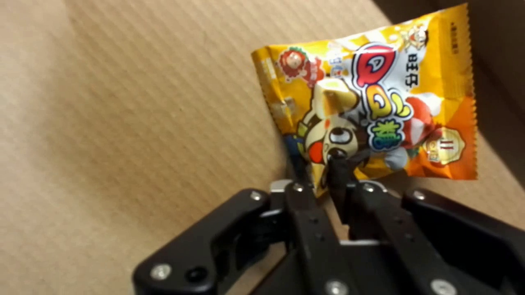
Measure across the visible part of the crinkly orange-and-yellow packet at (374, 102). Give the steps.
Actual size ≈ 7.4 cm
Edges: (360, 33), (389, 173)
Apparent size = √((389 - 360)² + (173 - 33)²) = 143 px
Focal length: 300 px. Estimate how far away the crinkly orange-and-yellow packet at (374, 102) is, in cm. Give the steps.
Depth = focal length × actual size / apparent size = 300 × 7.4 / 143 = 15.5 cm
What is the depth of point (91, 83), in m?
0.160
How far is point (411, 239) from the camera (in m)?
0.089
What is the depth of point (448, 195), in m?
0.186
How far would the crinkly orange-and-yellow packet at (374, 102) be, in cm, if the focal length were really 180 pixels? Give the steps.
Depth = focal length × actual size / apparent size = 180 × 7.4 / 143 = 9.3 cm
